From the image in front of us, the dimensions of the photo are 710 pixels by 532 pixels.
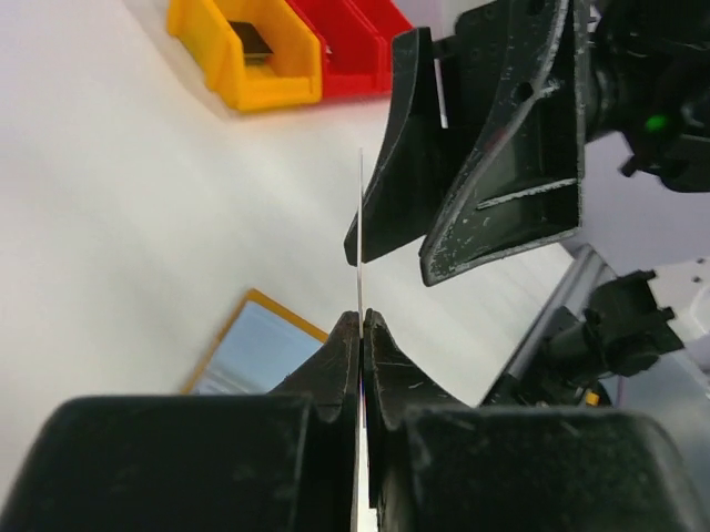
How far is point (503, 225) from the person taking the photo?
181mm

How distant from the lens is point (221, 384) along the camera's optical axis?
1.037 ft

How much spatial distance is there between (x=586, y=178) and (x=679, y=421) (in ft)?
1.29

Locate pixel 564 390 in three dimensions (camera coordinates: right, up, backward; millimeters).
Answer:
(236, -144, -500)

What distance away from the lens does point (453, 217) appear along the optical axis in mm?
163

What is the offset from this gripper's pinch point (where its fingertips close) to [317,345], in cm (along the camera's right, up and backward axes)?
(-3.8, -4.9, -22.6)

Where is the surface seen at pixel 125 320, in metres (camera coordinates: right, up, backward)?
(-0.170, -0.039, -0.311)

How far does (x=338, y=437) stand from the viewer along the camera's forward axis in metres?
0.04

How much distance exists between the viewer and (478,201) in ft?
0.56

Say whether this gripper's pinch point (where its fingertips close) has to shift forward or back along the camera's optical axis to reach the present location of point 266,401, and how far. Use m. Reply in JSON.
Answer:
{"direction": "back", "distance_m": 0.115}

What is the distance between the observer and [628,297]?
44.0 centimetres

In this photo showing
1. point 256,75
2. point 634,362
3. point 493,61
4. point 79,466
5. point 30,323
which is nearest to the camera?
point 79,466

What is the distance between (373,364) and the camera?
3.79 inches

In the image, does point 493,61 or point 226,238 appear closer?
point 493,61

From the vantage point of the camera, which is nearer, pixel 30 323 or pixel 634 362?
pixel 30 323

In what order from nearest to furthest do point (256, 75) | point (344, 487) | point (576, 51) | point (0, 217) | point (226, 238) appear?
point (344, 487), point (576, 51), point (0, 217), point (226, 238), point (256, 75)

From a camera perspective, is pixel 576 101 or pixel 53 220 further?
pixel 53 220

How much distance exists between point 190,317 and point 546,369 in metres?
0.40

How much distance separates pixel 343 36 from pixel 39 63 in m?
0.39

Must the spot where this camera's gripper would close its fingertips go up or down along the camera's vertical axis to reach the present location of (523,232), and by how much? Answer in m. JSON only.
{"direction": "up", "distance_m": 0.034}

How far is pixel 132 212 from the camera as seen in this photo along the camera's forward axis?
357mm

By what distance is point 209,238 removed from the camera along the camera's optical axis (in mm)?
382

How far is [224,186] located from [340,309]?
0.16m

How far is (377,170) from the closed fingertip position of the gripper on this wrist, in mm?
85

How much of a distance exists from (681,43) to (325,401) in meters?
0.24

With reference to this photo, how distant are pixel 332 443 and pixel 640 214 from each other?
79.3 centimetres

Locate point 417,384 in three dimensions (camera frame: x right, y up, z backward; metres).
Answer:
(0.011, -0.023, -0.084)
